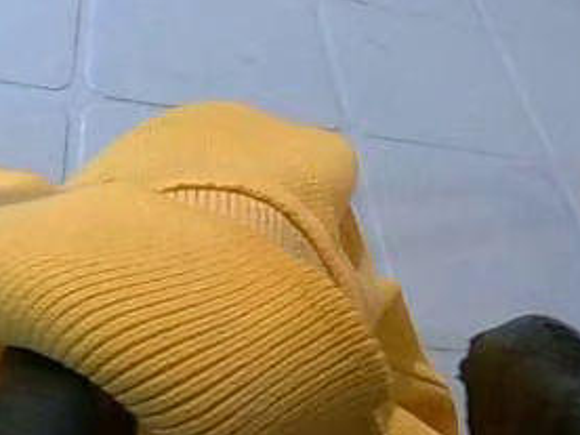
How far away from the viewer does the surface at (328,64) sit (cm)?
around 37.3 centimeters
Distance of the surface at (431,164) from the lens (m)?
around 0.351 meters
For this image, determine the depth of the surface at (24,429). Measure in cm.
around 6.5 centimeters
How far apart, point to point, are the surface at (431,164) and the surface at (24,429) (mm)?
around 298 millimeters
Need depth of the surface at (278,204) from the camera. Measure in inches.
around 4.1 inches
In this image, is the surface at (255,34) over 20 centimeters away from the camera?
yes
